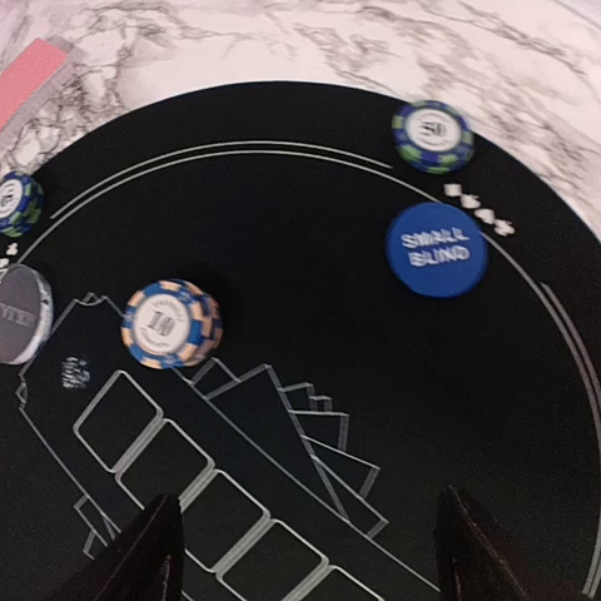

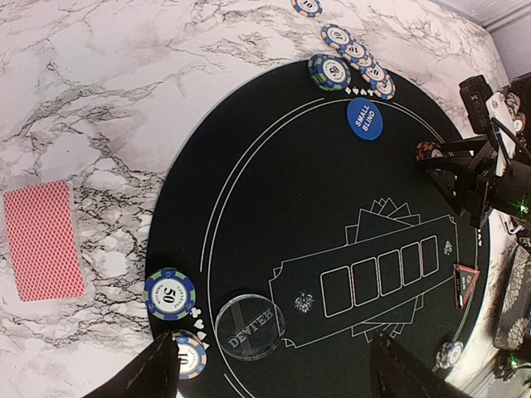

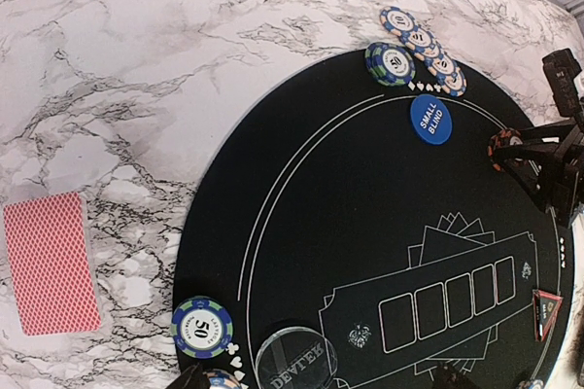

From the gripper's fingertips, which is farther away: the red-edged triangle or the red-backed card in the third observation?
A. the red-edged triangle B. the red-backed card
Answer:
A
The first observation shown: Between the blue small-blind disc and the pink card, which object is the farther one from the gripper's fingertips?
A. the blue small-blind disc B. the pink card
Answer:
B
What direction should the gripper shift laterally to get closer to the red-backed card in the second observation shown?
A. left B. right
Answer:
A
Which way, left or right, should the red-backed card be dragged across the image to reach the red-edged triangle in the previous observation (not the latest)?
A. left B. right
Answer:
B
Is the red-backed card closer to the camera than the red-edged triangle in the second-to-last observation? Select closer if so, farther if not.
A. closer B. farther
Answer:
A
